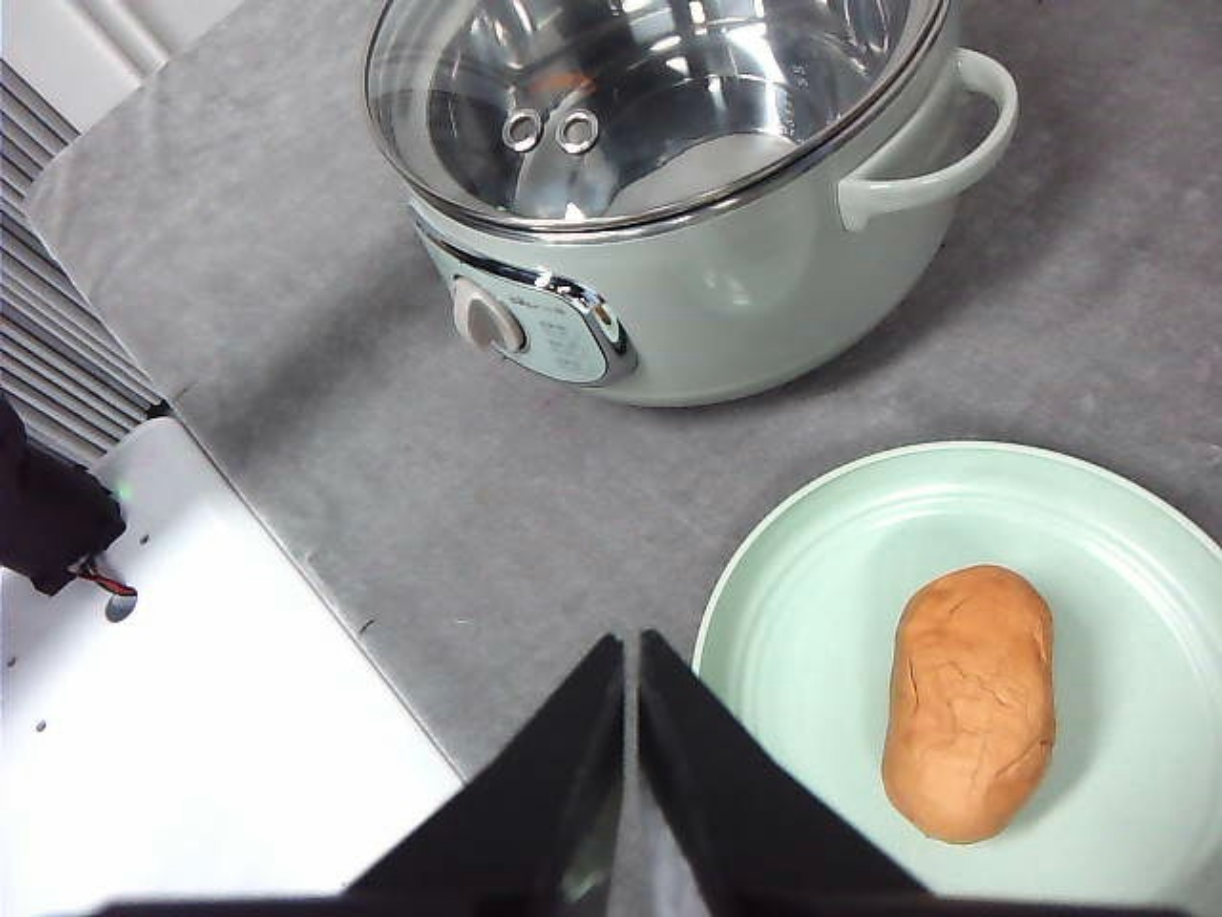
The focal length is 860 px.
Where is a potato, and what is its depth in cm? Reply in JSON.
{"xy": [972, 702], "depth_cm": 27.4}
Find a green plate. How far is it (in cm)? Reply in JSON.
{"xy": [821, 612], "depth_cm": 34.9}
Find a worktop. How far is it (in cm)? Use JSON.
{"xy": [289, 287], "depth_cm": 54.9}
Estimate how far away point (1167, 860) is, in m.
0.281
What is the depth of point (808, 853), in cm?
7.2
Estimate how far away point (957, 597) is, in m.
0.291
